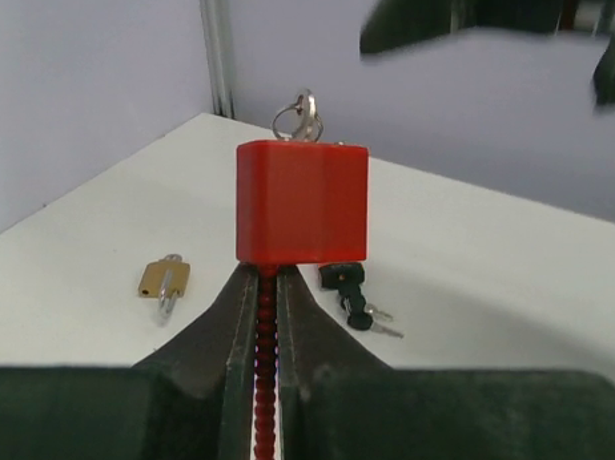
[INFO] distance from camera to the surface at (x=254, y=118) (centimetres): 91.3
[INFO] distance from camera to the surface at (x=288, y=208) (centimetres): 12.5
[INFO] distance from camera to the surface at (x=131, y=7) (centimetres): 69.3
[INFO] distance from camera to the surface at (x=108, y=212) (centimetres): 66.4
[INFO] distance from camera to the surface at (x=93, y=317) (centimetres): 52.1
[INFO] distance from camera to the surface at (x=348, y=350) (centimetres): 8.7
